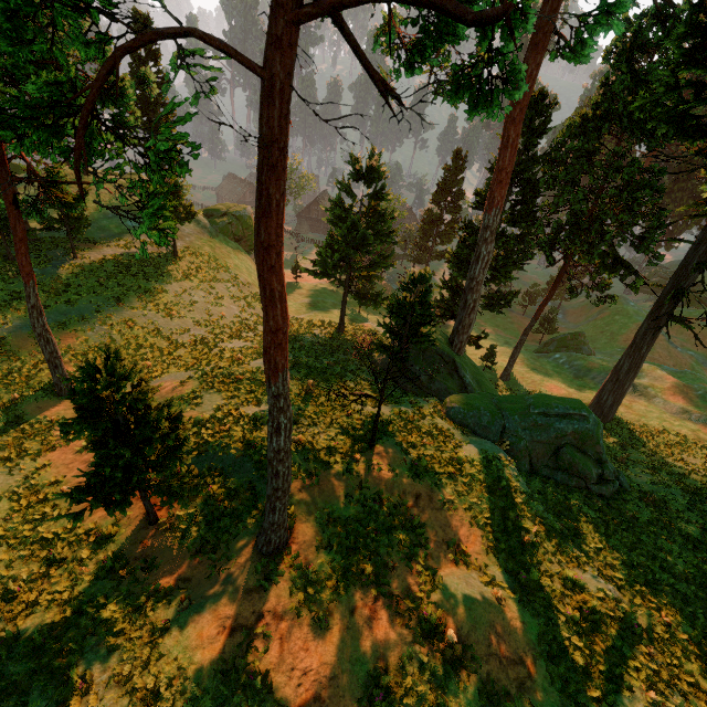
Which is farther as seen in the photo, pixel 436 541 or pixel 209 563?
pixel 436 541

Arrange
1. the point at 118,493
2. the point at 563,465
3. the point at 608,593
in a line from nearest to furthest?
the point at 118,493, the point at 608,593, the point at 563,465

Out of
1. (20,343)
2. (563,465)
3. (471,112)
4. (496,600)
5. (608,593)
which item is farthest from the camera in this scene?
(20,343)

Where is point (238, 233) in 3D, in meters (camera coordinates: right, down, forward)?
(-13.57, -14.09, 41.56)

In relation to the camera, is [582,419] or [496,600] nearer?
[496,600]

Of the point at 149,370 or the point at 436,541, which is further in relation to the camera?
the point at 149,370

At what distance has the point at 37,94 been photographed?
4.85 meters

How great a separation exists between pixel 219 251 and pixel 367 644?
37.2 m

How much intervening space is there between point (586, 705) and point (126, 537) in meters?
12.5

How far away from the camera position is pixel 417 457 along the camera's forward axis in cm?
1427

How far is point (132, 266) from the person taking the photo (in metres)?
28.3

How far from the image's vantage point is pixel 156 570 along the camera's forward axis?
959 centimetres

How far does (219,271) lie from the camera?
34938 mm

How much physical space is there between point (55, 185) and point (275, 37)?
1742 centimetres

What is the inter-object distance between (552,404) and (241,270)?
32497mm

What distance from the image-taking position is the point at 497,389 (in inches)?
1414

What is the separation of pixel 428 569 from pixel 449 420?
32.8 ft

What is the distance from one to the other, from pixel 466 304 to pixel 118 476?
24.3 metres

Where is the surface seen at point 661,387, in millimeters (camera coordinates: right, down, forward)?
(31114, 3407, 35750)

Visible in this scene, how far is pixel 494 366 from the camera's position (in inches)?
1652

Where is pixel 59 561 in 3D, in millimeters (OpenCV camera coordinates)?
(-8367, 5918, 10047)

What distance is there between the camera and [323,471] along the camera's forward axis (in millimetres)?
12289

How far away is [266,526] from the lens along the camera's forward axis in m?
9.36
